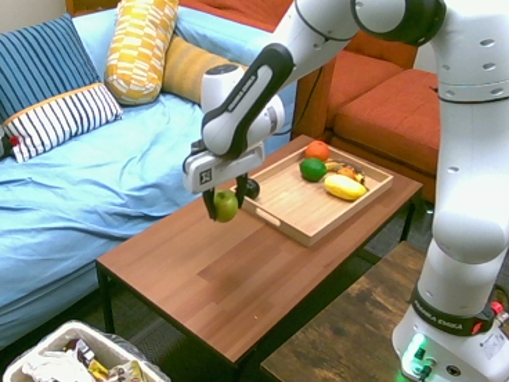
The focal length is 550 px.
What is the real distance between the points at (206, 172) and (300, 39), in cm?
38.3
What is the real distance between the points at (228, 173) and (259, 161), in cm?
8.5
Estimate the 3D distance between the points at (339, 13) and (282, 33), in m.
0.095
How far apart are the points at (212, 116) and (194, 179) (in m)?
0.188
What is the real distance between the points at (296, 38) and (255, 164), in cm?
40.8
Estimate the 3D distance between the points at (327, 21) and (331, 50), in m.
0.052
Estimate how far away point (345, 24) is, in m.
0.826
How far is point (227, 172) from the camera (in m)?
1.183
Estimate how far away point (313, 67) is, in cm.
88.4
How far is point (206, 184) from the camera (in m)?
1.163
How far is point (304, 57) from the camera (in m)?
0.862
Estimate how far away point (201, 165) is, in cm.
112.9
